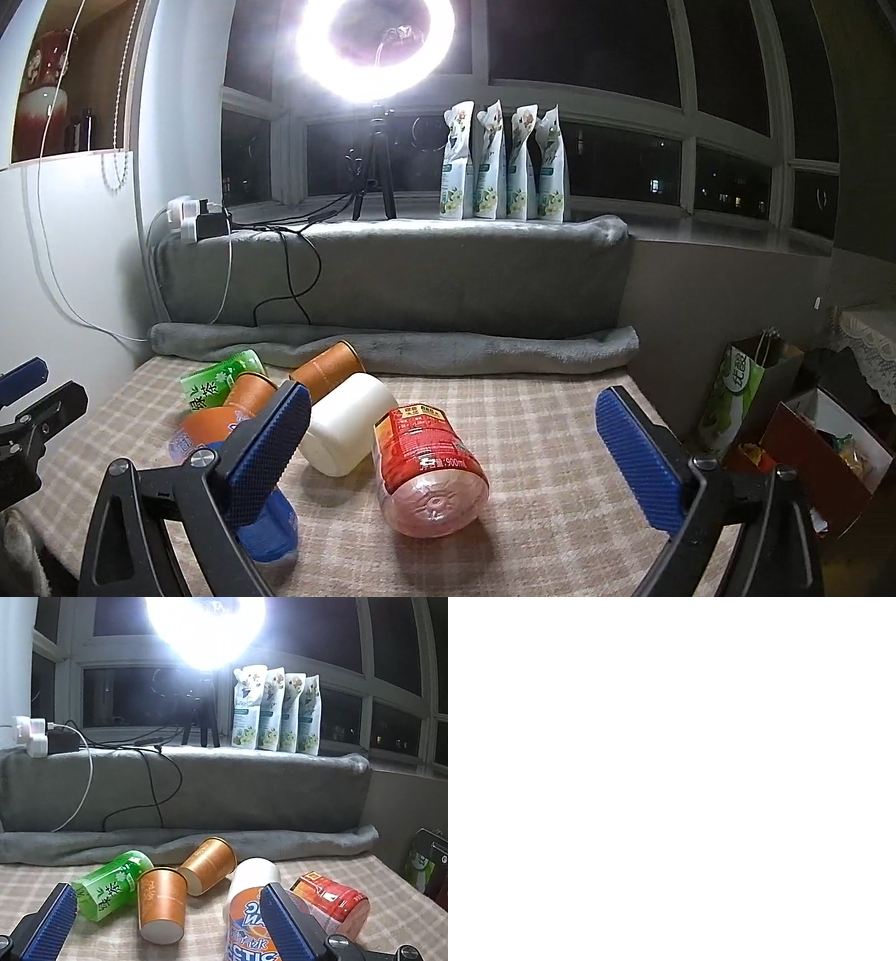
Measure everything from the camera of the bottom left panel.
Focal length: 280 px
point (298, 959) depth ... 7.3 cm.
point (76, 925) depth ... 28.4 cm.
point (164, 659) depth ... 115.2 cm.
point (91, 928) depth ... 28.7 cm.
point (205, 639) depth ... 54.8 cm.
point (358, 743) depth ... 154.8 cm.
